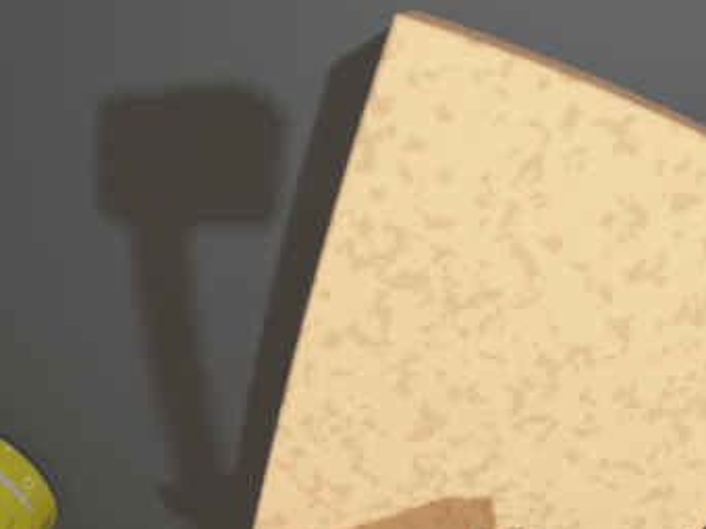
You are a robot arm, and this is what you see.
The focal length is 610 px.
the box near (536, 339) vs the surface at (204, 7) farther ... the surface at (204, 7)
front-most of the surface at (578, 415), the surface at (360, 98) ... the surface at (578, 415)
spatial distance the box near (536, 339) to the surface at (104, 100) ... 15 cm
the surface at (445, 57) to the surface at (578, 415) dist ... 8 cm
viewer distance to the surface at (327, 102) ... 18 cm
more distant: the surface at (443, 471) or the surface at (445, 57) ... the surface at (443, 471)
distance camera to the surface at (104, 100) ... 19 cm
the surface at (360, 98) to the surface at (204, 7) straight line ... 6 cm
